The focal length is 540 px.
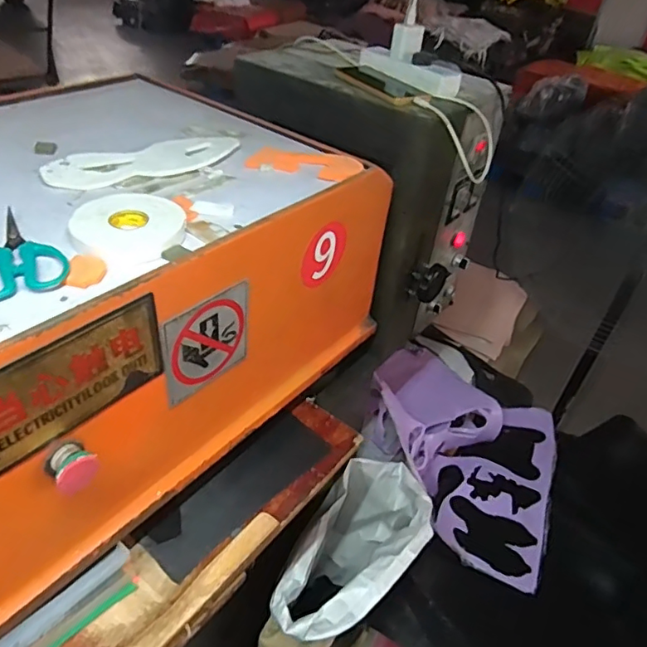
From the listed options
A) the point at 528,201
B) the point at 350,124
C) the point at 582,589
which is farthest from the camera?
the point at 528,201

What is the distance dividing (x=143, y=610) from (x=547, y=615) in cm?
104.5

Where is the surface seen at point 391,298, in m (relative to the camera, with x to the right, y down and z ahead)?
(0.124, -0.046, 0.989)

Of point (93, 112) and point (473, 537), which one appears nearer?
point (93, 112)

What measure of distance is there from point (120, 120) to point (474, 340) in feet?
5.187

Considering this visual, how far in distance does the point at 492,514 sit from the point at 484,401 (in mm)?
301

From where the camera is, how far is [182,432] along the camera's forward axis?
0.694 metres

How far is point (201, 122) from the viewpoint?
2.806 feet

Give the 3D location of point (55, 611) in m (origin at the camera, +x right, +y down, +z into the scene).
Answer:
(-0.298, 0.320, 0.605)

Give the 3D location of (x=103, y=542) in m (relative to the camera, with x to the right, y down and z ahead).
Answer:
(-0.253, 0.251, 0.627)

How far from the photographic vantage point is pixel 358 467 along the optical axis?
4.064 ft

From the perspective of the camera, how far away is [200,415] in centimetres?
71.3

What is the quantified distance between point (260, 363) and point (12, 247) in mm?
349

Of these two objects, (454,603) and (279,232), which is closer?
(279,232)

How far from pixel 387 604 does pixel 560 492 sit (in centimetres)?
57.7

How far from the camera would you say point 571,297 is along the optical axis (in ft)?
4.869

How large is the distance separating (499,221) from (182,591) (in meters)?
1.190

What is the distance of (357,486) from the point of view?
1.248 meters

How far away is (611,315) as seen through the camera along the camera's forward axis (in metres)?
1.510

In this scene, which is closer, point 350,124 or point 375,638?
point 350,124

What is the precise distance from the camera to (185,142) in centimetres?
78.1

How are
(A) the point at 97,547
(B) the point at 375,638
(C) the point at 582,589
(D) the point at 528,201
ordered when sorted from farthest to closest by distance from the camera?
(D) the point at 528,201
(C) the point at 582,589
(B) the point at 375,638
(A) the point at 97,547

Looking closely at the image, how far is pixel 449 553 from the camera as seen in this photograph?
1231 millimetres
